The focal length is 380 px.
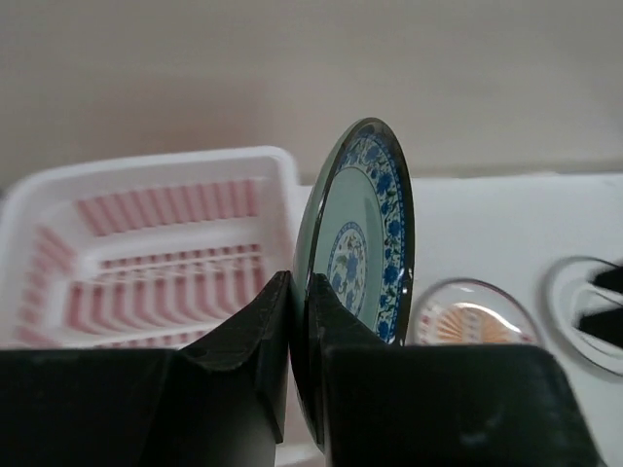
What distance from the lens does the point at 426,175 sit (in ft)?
2.175

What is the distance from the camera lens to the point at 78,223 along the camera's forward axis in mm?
473

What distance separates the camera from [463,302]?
0.542m

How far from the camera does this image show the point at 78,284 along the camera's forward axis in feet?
1.524

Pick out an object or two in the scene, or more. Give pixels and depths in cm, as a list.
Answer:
- rack (147, 244): 52.9 cm
- plate (365, 244): 20.8 cm

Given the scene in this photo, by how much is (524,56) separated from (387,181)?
1.356 feet

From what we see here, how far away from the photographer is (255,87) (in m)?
0.472

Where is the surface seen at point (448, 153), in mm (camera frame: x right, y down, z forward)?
(220, -141, 624)

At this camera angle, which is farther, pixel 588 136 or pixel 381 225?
pixel 588 136

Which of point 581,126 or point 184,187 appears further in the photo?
point 581,126

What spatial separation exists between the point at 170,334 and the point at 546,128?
2.087 feet

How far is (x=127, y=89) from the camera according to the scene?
1.484ft

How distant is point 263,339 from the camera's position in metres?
0.082

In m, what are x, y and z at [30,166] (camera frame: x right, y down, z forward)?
(-0.404, -0.103, 0.537)

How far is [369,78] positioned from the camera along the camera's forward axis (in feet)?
1.579

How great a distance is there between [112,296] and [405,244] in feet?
1.285

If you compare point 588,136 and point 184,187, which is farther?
point 588,136

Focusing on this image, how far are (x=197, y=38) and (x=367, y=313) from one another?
361 mm
